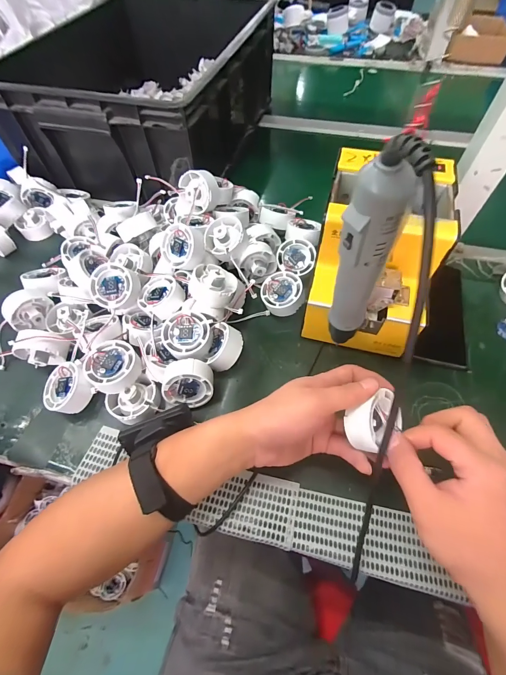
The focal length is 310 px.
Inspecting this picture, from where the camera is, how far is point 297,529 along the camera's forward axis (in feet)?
0.967

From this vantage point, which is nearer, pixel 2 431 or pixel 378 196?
pixel 378 196

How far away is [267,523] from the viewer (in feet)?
0.983

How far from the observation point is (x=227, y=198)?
0.468m

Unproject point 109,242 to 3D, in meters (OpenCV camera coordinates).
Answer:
(-0.206, -0.137, 0.452)

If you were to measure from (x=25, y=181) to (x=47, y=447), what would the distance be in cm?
45.2

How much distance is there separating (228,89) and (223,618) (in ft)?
2.501

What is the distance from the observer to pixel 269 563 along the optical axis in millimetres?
417

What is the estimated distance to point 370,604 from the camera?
1.559 feet

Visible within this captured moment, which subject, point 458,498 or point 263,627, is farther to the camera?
point 263,627

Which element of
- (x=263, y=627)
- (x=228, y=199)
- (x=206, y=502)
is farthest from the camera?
(x=228, y=199)

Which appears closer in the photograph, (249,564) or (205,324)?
(205,324)

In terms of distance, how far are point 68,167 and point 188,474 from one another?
52.9 centimetres

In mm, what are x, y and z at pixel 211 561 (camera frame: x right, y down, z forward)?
(-54, 294, 413)

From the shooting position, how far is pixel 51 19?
2.133 feet

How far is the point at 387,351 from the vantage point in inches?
14.57

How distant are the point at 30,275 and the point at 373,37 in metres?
1.133

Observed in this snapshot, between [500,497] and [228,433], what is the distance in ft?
0.631

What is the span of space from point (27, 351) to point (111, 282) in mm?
127

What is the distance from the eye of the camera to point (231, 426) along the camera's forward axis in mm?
265

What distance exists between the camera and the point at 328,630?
1.536 feet

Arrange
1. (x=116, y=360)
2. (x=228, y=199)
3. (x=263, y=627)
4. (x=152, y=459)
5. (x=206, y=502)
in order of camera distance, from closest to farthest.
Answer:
(x=152, y=459) < (x=206, y=502) < (x=116, y=360) < (x=263, y=627) < (x=228, y=199)

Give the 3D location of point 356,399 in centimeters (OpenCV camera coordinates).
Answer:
(8.3, 4.9, 25.1)
